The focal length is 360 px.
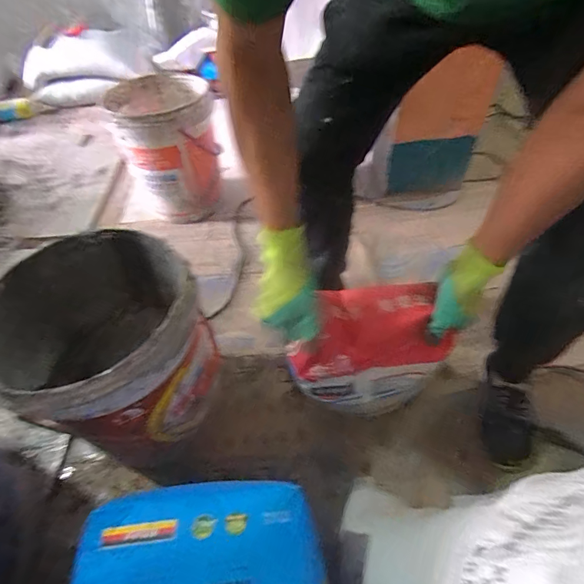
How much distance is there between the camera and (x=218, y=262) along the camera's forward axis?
1.043 m

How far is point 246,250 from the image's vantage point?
1.058 metres

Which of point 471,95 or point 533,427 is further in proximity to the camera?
point 471,95

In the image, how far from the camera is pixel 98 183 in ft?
4.229

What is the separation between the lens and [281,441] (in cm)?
69.5

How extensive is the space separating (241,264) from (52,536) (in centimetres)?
70.7

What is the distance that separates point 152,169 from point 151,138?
0.123 metres

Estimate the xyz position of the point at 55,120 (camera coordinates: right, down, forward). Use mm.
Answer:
(-1023, -739, 1544)

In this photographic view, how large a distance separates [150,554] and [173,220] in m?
0.881

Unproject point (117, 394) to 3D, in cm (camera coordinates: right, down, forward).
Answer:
(-22.1, 12.9, 45.3)

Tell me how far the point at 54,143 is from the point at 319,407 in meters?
1.494

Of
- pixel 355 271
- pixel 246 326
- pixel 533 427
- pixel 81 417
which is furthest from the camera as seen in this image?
pixel 355 271

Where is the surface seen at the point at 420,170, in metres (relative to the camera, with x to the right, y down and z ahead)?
(0.402, -0.382, 1.123)

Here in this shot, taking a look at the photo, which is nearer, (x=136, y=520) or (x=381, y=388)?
(x=136, y=520)

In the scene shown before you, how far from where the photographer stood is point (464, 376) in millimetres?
735

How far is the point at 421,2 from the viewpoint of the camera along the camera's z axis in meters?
0.416

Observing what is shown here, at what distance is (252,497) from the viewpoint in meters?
0.433

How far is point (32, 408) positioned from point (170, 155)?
733 millimetres

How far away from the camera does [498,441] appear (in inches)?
26.27

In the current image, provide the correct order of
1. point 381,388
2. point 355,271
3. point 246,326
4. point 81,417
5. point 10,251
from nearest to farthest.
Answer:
point 81,417 < point 381,388 < point 246,326 < point 355,271 < point 10,251

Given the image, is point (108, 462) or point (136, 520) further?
point (108, 462)

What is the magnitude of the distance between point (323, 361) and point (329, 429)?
22.0 centimetres

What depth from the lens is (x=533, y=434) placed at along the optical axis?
2.193 feet
